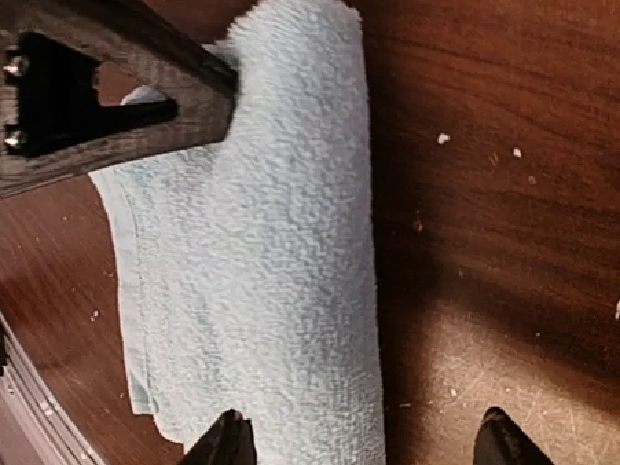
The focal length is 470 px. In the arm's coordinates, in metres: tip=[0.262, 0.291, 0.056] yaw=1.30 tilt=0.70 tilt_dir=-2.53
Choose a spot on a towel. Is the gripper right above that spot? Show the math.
Towel: at (242, 235)
Spot straight below the gripper: (445, 367)
Offset right in the image ≈ -0.041 m
Offset up in the image ≈ 0.042 m
Image right, in the arm's axes = (cos(yaw), sin(yaw)) = (cos(1.30), sin(1.30)) = (0.267, 0.964)
Image up, in the arm's axes = (-sin(yaw), cos(yaw)) = (-0.964, 0.267)
Move = offset right × image right + offset up × image up = -0.041 × (0.267, 0.964) + 0.042 × (-0.964, 0.267) = (-0.051, -0.028) m
Goal = tip + move = (0.262, 0.291) + (-0.051, -0.028) = (0.211, 0.263) m
Length of the move = √((-0.051)² + (-0.028)²) = 0.058 m
Lined up (within 0.02 m)? 0.058 ≥ 0.02, so no
